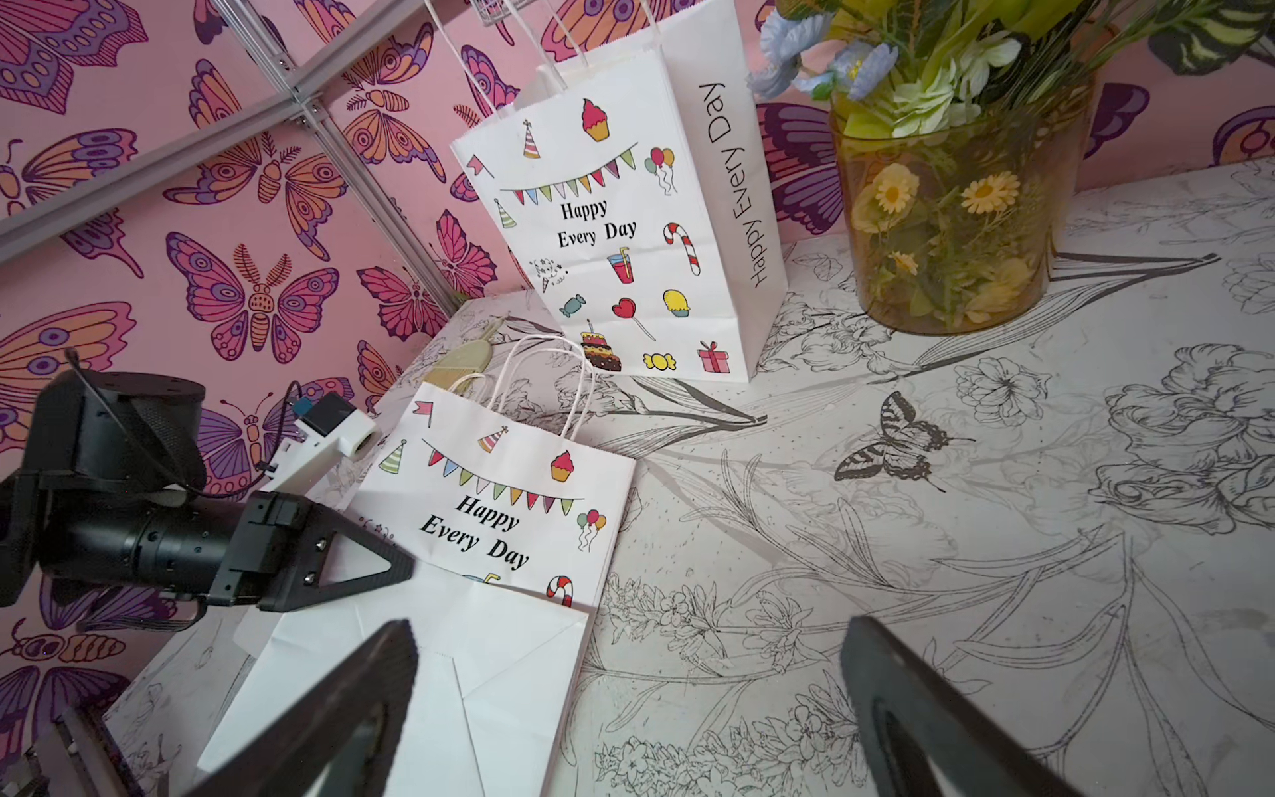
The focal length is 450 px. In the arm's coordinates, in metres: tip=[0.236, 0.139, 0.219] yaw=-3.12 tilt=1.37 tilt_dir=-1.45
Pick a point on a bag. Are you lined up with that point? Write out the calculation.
Bag: pixel (493, 496)
Where the gripper would land if it went straight down: below the picture
Offset right in the picture ≈ -0.188 m
Offset up in the picture ≈ 0.196 m
Picture right, in the arm's axes = (cos(yaw), sin(yaw)) = (cos(-3.12), sin(-3.12)) = (-1.000, -0.022)
Picture up, in the arm's axes = (-sin(yaw), cos(yaw)) = (0.022, -1.000)
Move = offset right · picture right + offset up · picture up = -0.188 · (-1.000, -0.022) + 0.196 · (0.022, -1.000) = (0.192, -0.192) m
New position = tip + move = (0.236, 0.139) + (0.192, -0.192) = (0.428, -0.053) m
Length of the move = √(0.192² + (-0.192)²) = 0.272 m
Lined up (within 0.02 m)? 0.272 ≥ 0.02, so no
